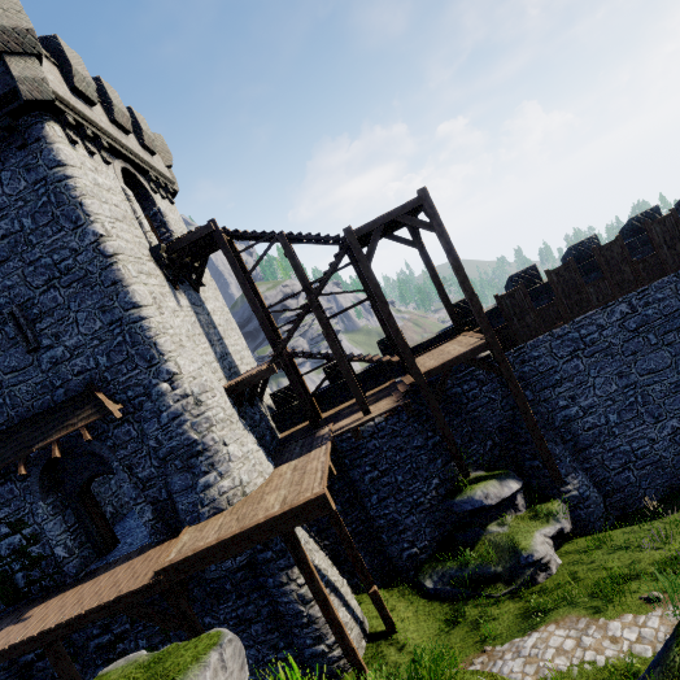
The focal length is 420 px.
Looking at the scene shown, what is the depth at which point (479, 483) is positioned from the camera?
15327mm

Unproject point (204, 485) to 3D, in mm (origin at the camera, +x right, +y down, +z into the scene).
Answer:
(-4420, 4757, 13116)

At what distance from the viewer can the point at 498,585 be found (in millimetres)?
13736

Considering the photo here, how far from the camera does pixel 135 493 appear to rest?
524 inches

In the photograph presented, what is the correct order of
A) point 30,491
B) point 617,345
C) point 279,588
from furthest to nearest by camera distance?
1. point 617,345
2. point 30,491
3. point 279,588

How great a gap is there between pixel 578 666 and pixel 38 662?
1658 centimetres

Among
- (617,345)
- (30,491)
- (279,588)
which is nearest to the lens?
(279,588)

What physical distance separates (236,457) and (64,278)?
8051mm

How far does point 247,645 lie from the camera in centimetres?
1276

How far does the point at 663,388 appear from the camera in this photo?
16721mm

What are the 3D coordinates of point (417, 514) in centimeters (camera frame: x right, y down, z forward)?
(284, 653, 1541)

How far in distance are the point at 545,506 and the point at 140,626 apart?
48.5ft

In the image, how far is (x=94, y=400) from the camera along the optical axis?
42.7ft

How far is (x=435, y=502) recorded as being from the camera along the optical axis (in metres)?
15.5

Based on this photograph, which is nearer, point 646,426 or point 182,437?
point 182,437

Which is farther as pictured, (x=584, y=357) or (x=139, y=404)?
(x=584, y=357)

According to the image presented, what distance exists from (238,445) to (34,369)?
718cm

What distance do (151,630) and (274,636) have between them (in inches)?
167

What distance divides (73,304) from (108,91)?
32.0 ft

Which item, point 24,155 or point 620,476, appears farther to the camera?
point 620,476

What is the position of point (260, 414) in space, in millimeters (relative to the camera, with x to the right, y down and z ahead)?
(-3628, 3392, 18429)

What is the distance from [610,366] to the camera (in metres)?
16.7

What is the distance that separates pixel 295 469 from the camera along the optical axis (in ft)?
44.8
